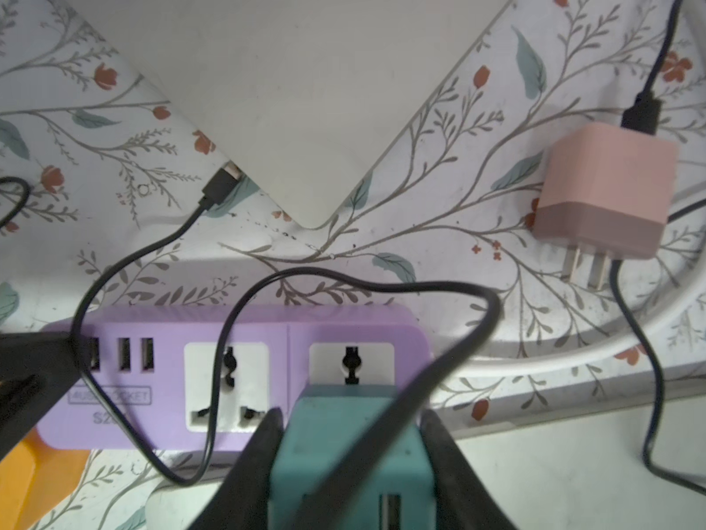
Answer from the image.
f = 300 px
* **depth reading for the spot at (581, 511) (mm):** 139
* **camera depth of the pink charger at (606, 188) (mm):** 119
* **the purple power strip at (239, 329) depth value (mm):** 118
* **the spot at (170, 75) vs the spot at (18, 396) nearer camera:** spot at (18, 396)
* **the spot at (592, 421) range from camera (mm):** 138
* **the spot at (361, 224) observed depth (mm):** 146
